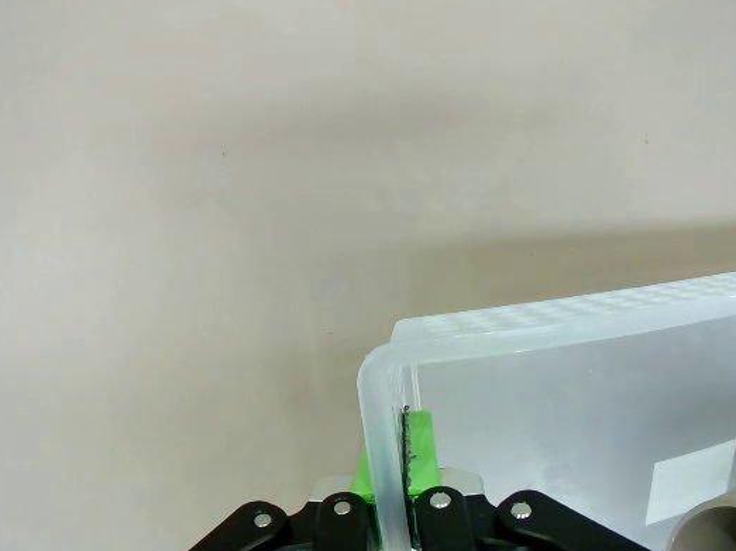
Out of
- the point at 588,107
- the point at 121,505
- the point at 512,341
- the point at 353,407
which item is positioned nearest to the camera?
the point at 512,341

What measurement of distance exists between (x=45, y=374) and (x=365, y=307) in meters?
0.184

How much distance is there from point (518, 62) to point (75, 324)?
9.51 inches

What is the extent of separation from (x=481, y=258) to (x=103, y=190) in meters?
0.175

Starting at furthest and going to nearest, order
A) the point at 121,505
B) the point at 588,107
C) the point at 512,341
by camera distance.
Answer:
the point at 121,505
the point at 588,107
the point at 512,341

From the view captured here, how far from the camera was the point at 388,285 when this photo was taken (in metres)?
0.210

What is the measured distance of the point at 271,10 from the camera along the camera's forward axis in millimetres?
197

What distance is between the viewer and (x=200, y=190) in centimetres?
21.3

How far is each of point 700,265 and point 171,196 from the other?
0.775ft

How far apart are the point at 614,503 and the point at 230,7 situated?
0.285m

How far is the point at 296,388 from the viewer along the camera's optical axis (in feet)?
0.724

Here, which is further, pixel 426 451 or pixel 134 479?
pixel 134 479

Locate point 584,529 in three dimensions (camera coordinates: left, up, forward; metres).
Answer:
(-0.041, -0.048, 0.083)

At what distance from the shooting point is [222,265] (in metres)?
0.217

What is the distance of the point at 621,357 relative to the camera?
196mm

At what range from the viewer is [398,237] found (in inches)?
8.12

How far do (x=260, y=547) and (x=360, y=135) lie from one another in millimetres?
159

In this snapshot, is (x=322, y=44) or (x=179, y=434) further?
(x=179, y=434)

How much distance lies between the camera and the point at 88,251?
224 millimetres

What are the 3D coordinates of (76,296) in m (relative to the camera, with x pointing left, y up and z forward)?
(0.146, -0.010, 0.228)

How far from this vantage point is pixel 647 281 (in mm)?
196

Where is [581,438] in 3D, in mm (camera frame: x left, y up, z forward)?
(-94, -72, 204)

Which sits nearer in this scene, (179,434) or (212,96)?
(212,96)
